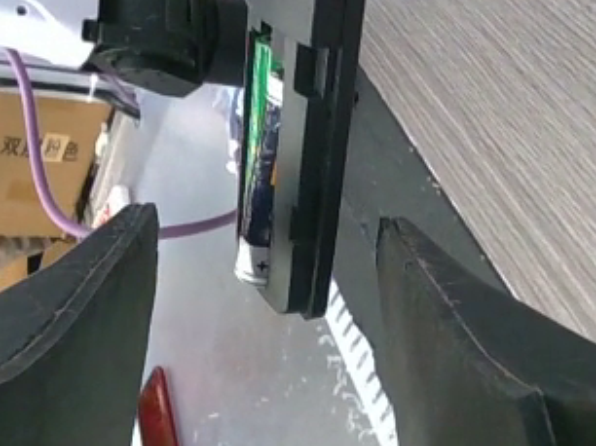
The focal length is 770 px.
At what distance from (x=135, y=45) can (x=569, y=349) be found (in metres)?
0.383

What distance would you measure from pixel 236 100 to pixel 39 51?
0.194 metres

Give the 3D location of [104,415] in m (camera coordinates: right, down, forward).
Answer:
(-0.027, 0.026, 0.107)

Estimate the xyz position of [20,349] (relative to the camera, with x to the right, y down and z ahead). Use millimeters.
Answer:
(-28, 13, 79)

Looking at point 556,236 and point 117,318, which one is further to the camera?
point 556,236

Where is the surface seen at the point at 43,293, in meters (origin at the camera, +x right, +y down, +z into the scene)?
(-0.032, 0.009, 0.097)

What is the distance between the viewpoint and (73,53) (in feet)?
1.436

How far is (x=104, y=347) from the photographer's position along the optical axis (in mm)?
105

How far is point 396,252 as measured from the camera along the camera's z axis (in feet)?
0.407

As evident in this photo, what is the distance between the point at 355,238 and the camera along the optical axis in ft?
1.474

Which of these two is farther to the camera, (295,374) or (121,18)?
(295,374)

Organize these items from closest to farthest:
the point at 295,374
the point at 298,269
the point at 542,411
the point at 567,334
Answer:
the point at 542,411 < the point at 567,334 < the point at 298,269 < the point at 295,374

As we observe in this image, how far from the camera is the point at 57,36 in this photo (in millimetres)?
420

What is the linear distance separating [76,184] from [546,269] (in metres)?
0.790

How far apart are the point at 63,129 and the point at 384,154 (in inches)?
24.44

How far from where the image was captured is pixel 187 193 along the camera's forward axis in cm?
69.6

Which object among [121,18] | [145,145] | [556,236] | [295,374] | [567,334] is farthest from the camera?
[145,145]

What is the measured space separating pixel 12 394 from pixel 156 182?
721 millimetres

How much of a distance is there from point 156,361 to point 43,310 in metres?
0.672

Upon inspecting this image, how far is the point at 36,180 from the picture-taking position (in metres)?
0.453

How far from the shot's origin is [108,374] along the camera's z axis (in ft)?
0.351

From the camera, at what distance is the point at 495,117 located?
353mm

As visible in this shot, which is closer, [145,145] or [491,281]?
[491,281]
